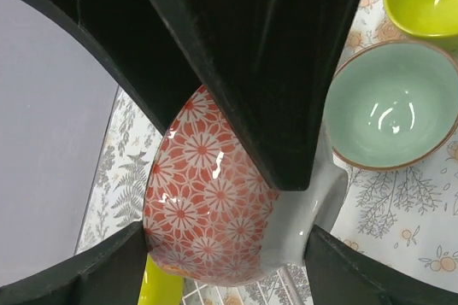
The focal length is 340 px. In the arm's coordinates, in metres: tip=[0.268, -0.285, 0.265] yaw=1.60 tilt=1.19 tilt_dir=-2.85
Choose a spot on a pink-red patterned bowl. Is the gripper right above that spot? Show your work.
Pink-red patterned bowl: at (220, 229)
Spot straight below the gripper: (225, 230)
Offset right in the picture: about 0.012 m
Offset up in the picture: about -0.002 m
Picture right, in the arm's axes = (cos(yaw), sin(yaw)) = (cos(1.60), sin(1.60)) = (-0.029, 1.000)
Picture up, in the arm's axes = (-sin(yaw), cos(yaw)) = (-1.000, -0.029)
Move = offset right * picture right + offset up * picture up = 0.012 * (-0.029, 1.000) + (-0.002) * (-1.000, -0.029) = (0.002, 0.012) m
New position = tip + move = (0.268, -0.285) + (0.002, 0.012) = (0.270, -0.273) m
Length of the move = sqrt(0.002^2 + 0.012^2) = 0.012 m
Lined up (within 0.02 m)? 0.012 < 0.02, so yes
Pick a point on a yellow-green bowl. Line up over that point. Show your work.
Yellow-green bowl: at (446, 14)
Spot straight below the gripper: (225, 230)
Offset right in the picture: about 0.108 m
Offset up in the picture: about 0.220 m
Picture right, in the arm's axes = (cos(yaw), sin(yaw)) = (cos(1.60), sin(1.60)) = (-0.029, 1.000)
Picture up, in the arm's axes = (-sin(yaw), cos(yaw)) = (-1.000, -0.029)
Move = offset right * picture right + offset up * picture up = 0.108 * (-0.029, 1.000) + 0.220 * (-1.000, -0.029) = (-0.223, 0.102) m
New position = tip + move = (0.268, -0.285) + (-0.223, 0.102) = (0.045, -0.183) m
Length of the move = sqrt((-0.223)^2 + 0.102^2) = 0.245 m
Lined up to begin with (within 0.02 m)? 0.245 >= 0.02, so no
